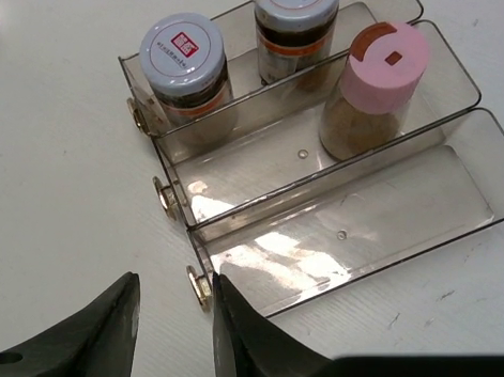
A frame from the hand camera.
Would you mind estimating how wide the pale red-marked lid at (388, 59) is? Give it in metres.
0.05 metres
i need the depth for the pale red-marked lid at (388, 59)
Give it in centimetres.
25 centimetres
